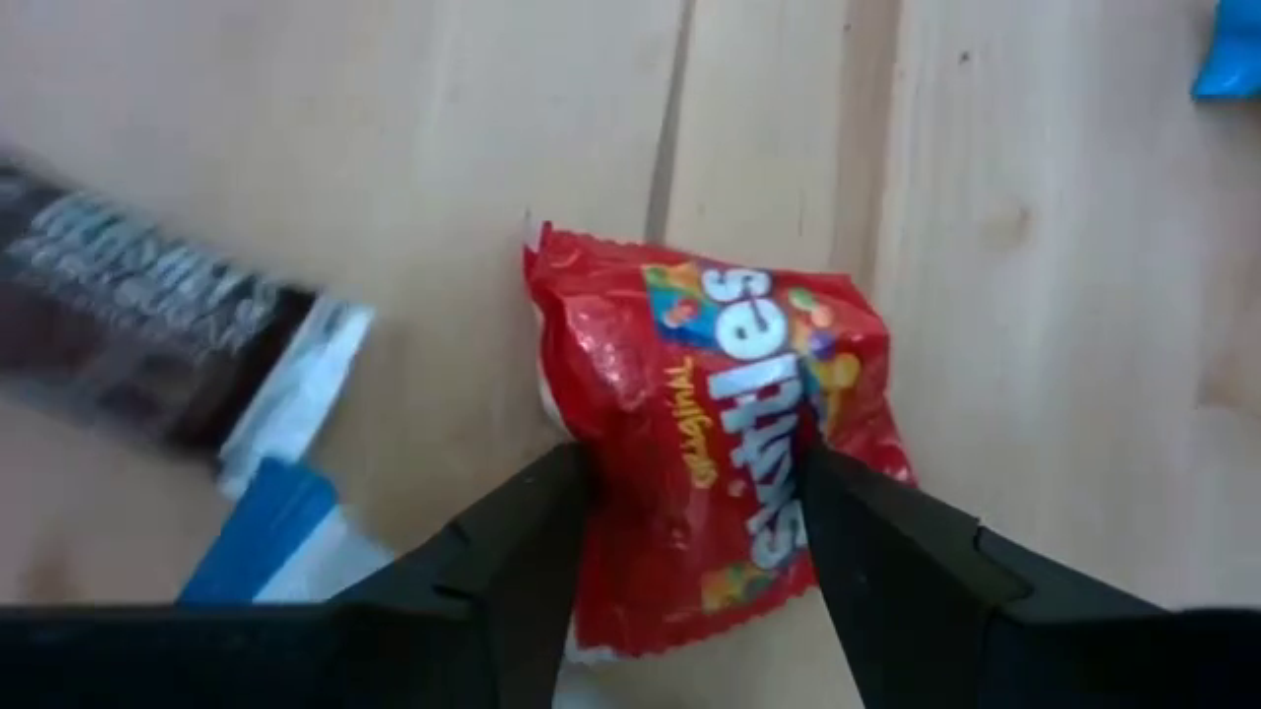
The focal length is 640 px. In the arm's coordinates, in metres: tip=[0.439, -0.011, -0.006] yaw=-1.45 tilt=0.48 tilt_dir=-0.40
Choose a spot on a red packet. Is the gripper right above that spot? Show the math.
Red packet: at (716, 361)
Going straight down, the gripper lands at: (695, 471)
Error right in the image ≈ -0.004 m
Error up in the image ≈ 0.018 m
Image right, in the arm's axes = (cos(yaw), sin(yaw)) = (cos(-1.45), sin(-1.45)) = (0.121, -0.993)
Image up, in the arm's axes = (-sin(yaw), cos(yaw)) = (0.993, 0.121)
Move = error right · image right + error up · image up = -0.004 · (0.121, -0.993) + 0.018 · (0.993, 0.121) = (0.017, 0.006) m
Goal = tip + move = (0.439, -0.011) + (0.017, 0.006) = (0.456, -0.005) m
Distance to move = √(0.017² + 0.006²) = 0.018 m
Lined up (within 0.02 m)? 0.018 < 0.02, so yes
